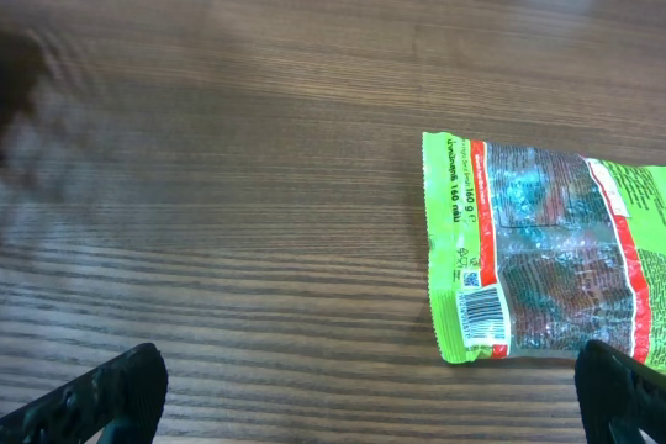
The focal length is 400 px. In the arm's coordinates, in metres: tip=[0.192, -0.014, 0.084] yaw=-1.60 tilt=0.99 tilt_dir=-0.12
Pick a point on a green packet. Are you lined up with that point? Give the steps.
Green packet: pixel (579, 250)
Spot straight below the gripper: (337, 408)
Error right in the picture ~ 0.122 m
Error up in the picture ~ 0.077 m
Picture right, in the arm's axes = (cos(yaw), sin(yaw)) = (cos(-1.60), sin(-1.60)) = (-0.029, -1.000)
Picture up, in the arm's axes = (-sin(yaw), cos(yaw)) = (1.000, -0.029)
Move = error right * picture right + error up * picture up = 0.122 * (-0.029, -1.000) + 0.077 * (1.000, -0.029) = (0.073, -0.124) m
Goal = tip + move = (0.192, -0.014) + (0.073, -0.124) = (0.265, -0.138) m
Length of the move = sqrt(0.073**2 + (-0.124)**2) = 0.144 m
Lined up (within 0.02 m)? 0.144 >= 0.02, so no
